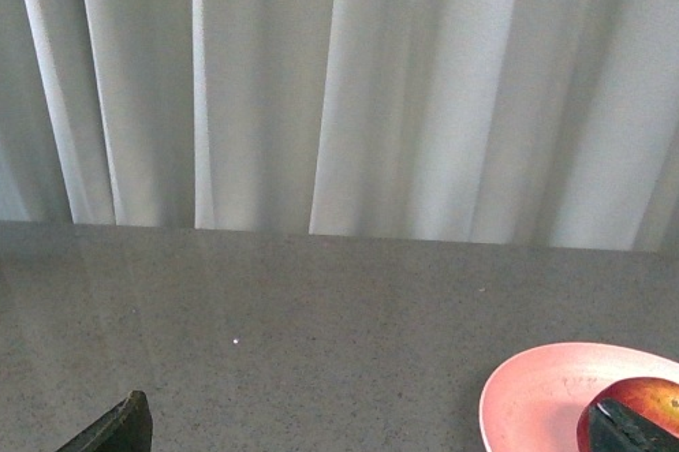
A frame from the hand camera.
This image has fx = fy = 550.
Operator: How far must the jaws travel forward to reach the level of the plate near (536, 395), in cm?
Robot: Roughly 27.5 centimeters.
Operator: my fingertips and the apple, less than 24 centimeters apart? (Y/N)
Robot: N.
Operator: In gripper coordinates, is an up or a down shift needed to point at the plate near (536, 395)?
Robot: Down.
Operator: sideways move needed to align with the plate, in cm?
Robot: Right by 17.7 centimeters.
